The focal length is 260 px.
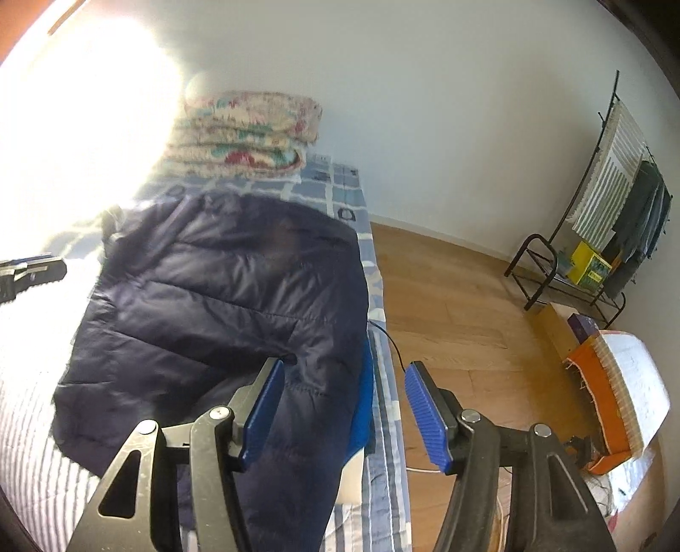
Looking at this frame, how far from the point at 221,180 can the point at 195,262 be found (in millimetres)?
629

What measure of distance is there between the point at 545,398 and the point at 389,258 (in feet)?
3.27

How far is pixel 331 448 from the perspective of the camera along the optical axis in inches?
6.37

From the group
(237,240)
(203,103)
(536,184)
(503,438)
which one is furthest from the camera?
(536,184)

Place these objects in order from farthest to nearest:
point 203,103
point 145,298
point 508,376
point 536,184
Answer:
point 536,184, point 508,376, point 203,103, point 145,298

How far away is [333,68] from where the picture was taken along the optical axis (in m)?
0.87

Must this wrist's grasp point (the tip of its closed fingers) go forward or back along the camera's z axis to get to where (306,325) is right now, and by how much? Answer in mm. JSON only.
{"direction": "forward", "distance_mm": 85}

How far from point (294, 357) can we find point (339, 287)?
0.08 metres

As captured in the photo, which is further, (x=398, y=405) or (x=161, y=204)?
(x=398, y=405)

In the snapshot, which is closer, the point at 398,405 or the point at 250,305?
the point at 250,305

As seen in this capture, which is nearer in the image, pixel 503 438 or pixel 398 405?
pixel 503 438

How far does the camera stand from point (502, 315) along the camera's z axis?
1.16 metres

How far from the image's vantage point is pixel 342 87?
93.8 cm

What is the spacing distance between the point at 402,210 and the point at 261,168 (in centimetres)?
87.4

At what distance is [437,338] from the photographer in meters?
0.95

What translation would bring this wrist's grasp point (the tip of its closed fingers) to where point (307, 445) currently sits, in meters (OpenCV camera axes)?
(-0.025, 0.067, 0.025)

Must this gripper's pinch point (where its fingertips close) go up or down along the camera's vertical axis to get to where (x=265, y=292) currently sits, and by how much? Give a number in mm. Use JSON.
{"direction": "up", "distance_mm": 35}

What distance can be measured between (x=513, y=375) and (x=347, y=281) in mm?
1005

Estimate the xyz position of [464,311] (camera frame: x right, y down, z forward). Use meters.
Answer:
(0.545, 0.090, 1.106)

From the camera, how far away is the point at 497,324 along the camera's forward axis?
1.10 meters

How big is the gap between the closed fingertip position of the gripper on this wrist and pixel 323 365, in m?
0.07

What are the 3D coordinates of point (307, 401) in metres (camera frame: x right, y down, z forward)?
(-0.026, 0.078, 0.174)

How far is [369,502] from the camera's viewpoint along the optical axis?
0.782 feet

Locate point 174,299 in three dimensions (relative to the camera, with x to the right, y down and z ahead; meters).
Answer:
(-0.144, 0.007, 0.193)

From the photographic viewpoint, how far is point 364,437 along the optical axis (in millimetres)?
194

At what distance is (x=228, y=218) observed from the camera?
0.848 ft

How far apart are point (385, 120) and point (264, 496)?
1347mm
